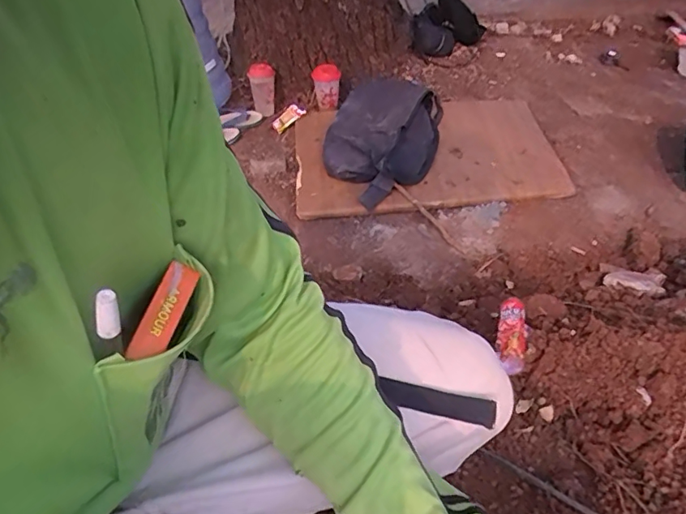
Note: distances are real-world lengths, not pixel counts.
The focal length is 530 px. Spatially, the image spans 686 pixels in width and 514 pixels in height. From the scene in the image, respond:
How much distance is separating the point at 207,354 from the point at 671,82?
2014mm

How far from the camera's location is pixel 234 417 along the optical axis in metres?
0.423

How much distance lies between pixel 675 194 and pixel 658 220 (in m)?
0.125

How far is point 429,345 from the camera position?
0.505 m

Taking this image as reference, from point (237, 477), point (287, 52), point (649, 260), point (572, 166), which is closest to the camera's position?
point (237, 477)

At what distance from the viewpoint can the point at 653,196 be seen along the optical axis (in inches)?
54.43

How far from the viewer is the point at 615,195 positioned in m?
1.339

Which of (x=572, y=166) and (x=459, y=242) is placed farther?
(x=572, y=166)

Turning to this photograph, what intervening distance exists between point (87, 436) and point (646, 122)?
172.5 centimetres

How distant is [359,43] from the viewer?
174.5 centimetres

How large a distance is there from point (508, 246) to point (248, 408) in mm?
1035

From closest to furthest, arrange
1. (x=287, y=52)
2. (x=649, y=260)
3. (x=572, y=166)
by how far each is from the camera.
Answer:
(x=649, y=260)
(x=572, y=166)
(x=287, y=52)

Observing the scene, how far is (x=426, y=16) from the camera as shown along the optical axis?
2.122 metres

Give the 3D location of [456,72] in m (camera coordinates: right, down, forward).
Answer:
(0.418, -0.676, 1.928)

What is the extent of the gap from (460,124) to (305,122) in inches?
19.01

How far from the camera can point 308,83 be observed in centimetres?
178.2

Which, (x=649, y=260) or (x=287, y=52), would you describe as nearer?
(x=649, y=260)

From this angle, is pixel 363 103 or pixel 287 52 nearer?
pixel 363 103

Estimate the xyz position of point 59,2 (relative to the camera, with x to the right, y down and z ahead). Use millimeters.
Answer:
(-109, -98, 202)

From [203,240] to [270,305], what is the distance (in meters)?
0.079

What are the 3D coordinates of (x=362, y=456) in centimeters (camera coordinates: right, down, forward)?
(1.3, 13.5, 35.6)

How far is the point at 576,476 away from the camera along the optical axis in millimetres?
697

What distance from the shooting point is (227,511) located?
1.226ft
